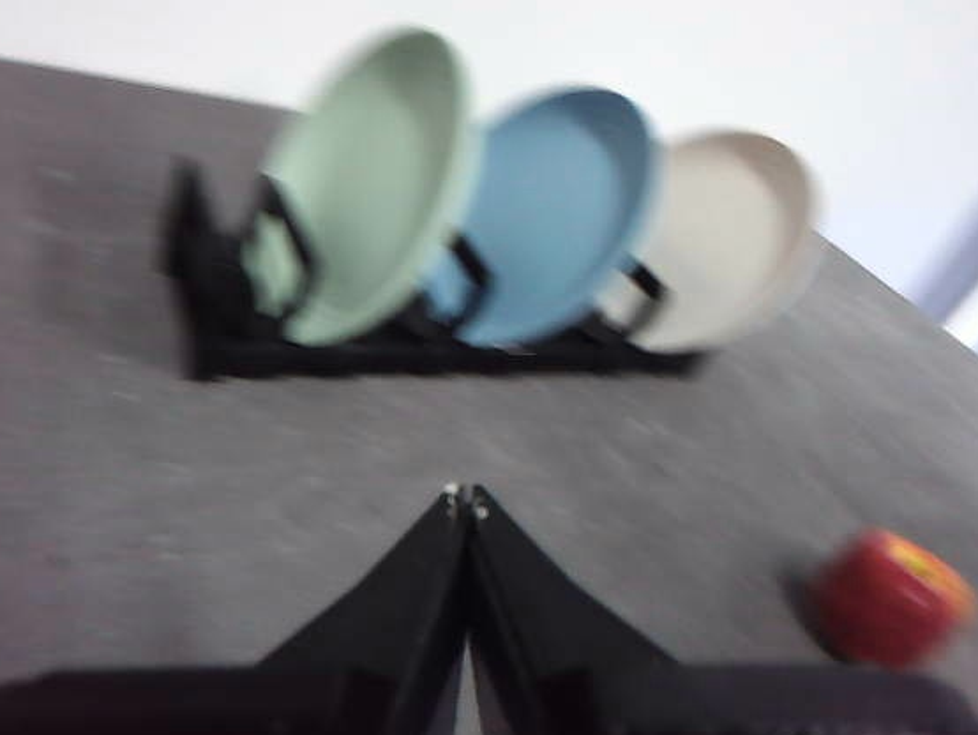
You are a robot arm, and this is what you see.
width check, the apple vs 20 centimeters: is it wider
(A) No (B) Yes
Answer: A
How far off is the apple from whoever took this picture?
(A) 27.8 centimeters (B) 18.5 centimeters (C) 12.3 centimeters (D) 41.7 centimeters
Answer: D
